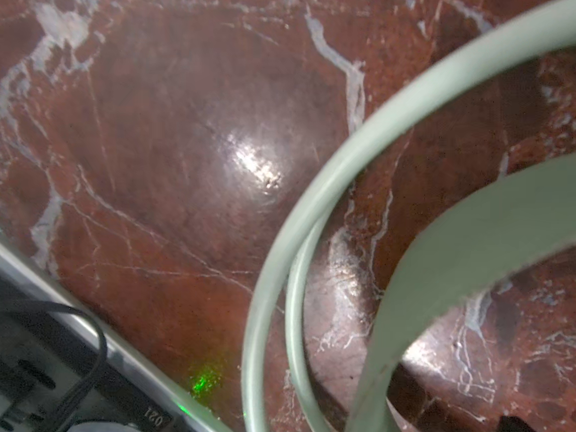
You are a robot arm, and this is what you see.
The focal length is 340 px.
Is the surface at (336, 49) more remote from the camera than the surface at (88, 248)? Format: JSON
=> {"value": false}
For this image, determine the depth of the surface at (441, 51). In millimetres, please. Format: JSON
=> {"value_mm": 84}
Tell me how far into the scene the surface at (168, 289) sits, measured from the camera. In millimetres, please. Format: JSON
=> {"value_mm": 130}
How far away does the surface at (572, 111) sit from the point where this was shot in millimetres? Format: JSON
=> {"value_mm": 79}
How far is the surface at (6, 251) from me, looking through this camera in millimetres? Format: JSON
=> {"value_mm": 142}
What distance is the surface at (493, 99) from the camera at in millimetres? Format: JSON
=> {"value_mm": 84}
